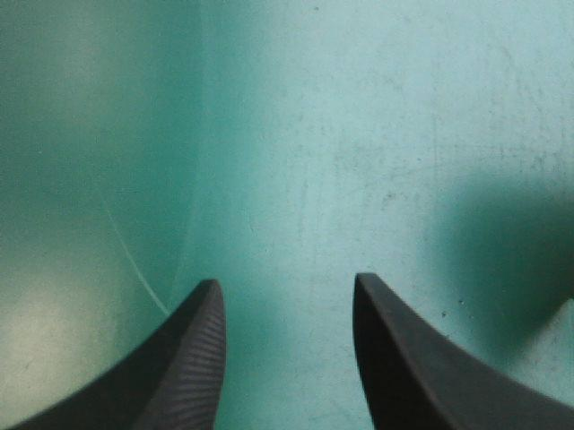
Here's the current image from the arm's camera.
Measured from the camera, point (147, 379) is 7.3 cm away.
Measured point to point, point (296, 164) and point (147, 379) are 22.8 cm apart.
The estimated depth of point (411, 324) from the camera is 8.9 cm.
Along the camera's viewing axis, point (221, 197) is 28.3 cm out.
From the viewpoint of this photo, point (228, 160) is 28.9 cm away.
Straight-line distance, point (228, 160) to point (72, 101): 10.5 cm.
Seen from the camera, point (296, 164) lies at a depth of 29.4 cm.
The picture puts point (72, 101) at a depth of 28.4 cm.
